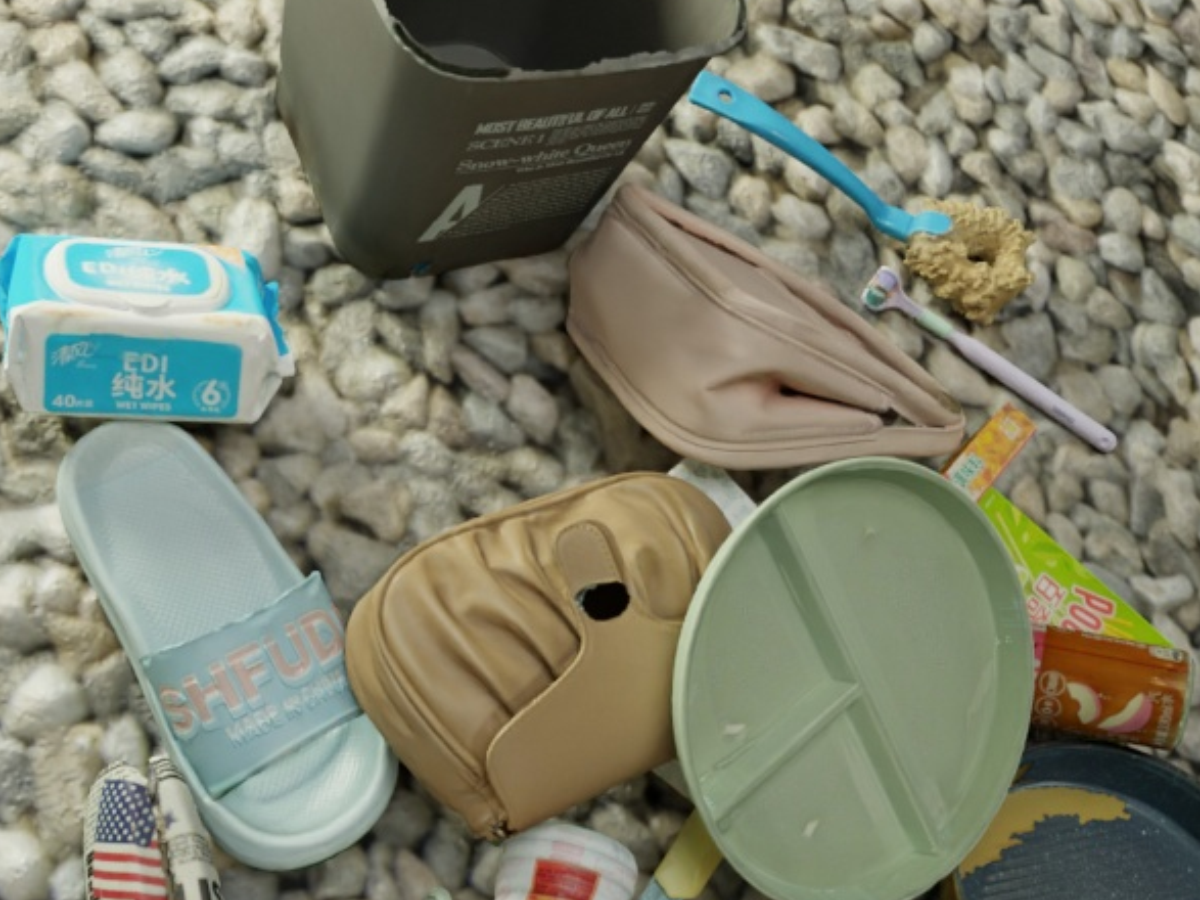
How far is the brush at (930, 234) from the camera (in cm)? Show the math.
Edges: (704, 69), (1005, 309)
Physical size across the view ~ 24.1 cm
Apparent size = sqrt((1005 - 704)**2 + (309 - 69)**2) = 385 px
Focal length ~ 1880 px
Depth = focal length * physical size / apparent size = 1880 * 24.1 / 385 = 117.7 cm
